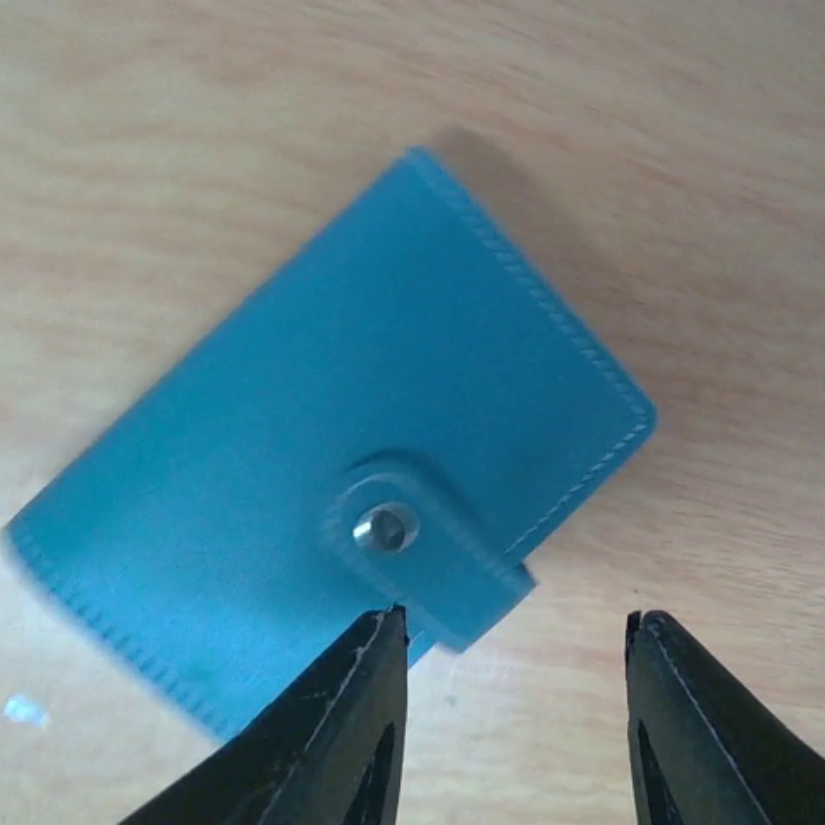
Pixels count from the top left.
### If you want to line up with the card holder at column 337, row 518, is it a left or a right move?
left

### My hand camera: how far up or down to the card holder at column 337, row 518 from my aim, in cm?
up 0.1 centimetres

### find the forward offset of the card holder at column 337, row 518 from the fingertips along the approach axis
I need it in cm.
2.9 centimetres

